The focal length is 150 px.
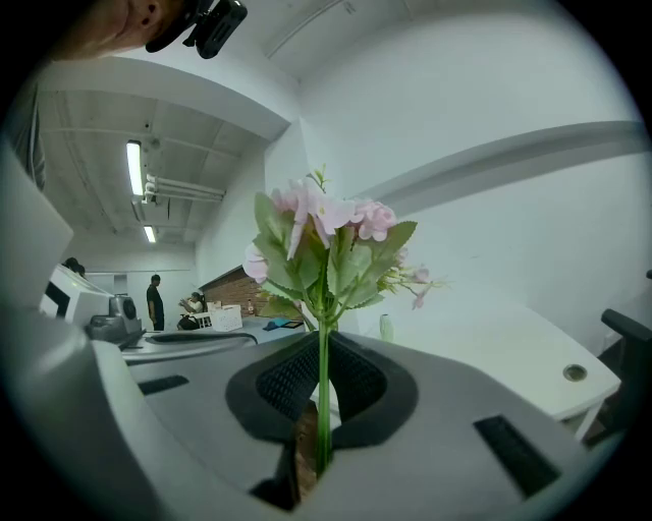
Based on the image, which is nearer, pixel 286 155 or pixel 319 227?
pixel 319 227

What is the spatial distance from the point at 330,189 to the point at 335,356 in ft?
2.753

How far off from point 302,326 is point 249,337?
1.085 m

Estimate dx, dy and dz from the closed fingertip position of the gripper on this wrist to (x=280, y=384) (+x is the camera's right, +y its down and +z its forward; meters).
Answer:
(-0.015, 0.008, -0.045)

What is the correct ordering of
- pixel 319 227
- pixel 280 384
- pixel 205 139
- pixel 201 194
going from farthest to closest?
pixel 201 194
pixel 205 139
pixel 319 227
pixel 280 384

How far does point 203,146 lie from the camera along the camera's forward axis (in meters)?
1.483

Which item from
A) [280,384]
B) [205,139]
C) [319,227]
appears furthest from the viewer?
[205,139]

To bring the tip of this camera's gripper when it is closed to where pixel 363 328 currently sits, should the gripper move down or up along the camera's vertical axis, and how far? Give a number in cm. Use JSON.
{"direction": "down", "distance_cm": 28.8}

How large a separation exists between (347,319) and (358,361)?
0.696 m

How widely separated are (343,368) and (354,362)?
1.3 centimetres

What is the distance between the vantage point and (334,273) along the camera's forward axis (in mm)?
103

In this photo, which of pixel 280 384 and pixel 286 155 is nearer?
pixel 280 384

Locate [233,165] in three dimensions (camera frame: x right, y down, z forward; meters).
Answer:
(-1.471, -1.489, 2.005)

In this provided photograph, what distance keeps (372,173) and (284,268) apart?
2.522 ft

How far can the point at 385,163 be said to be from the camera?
64.5cm

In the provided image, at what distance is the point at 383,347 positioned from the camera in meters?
0.078

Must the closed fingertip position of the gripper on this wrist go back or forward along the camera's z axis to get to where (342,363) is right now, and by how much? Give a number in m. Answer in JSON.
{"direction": "back", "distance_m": 0.024}

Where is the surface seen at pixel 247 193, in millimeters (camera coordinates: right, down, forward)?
(-974, -800, 1684)

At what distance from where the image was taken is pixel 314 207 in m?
0.101

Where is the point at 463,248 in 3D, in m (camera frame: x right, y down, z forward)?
(0.647, -0.048, 0.590)

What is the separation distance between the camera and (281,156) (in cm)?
86.8

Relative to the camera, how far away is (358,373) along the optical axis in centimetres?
7.0

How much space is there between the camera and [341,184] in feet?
2.596

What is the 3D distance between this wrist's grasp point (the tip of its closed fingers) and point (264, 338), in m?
1.057

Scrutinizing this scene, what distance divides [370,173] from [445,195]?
397mm

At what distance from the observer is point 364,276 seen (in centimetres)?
10.5

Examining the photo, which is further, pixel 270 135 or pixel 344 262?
pixel 270 135
